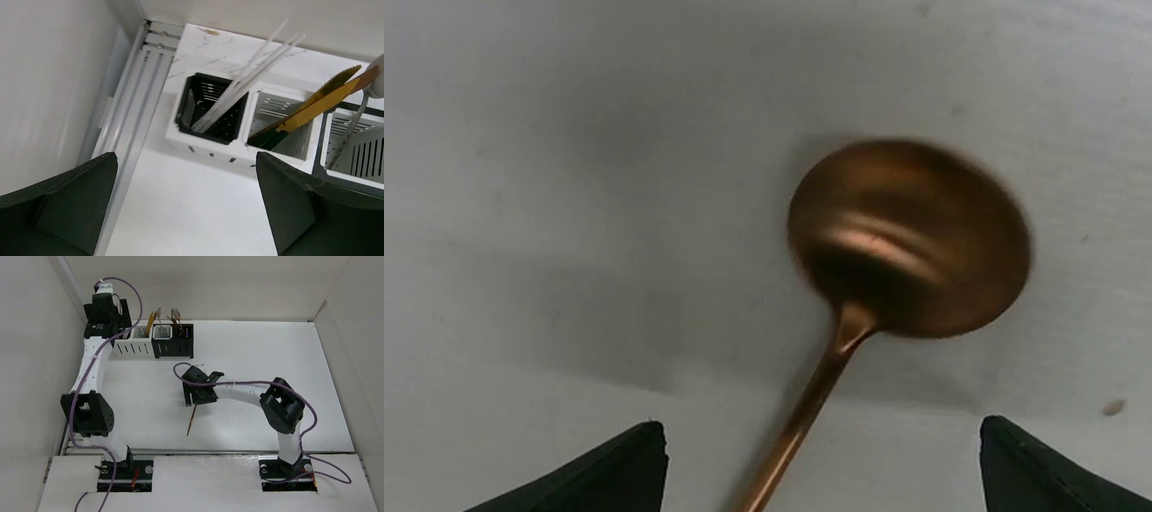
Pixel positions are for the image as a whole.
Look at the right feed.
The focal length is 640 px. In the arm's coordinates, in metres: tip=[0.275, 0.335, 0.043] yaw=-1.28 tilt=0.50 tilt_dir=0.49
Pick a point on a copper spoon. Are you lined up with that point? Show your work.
Copper spoon: pixel (907, 256)
Spot straight below the gripper: (829, 407)
Offset right in the image ≈ 0.019 m
Offset up in the image ≈ 0.041 m
Image right, in the arm's axes = (cos(yaw), sin(yaw)) = (cos(-1.28), sin(-1.28)) = (0.287, -0.958)
Image up, in the arm's axes = (-sin(yaw), cos(yaw)) = (0.958, 0.287)
Move = offset right * image right + offset up * image up = 0.019 * (0.287, -0.958) + 0.041 * (0.958, 0.287) = (0.045, -0.006) m
Goal = tip + move = (0.275, 0.335) + (0.045, -0.006) = (0.320, 0.329) m
Length of the move = sqrt(0.045^2 + (-0.006)^2) = 0.045 m
Lined up (within 0.02 m)? 0.045 >= 0.02, so no
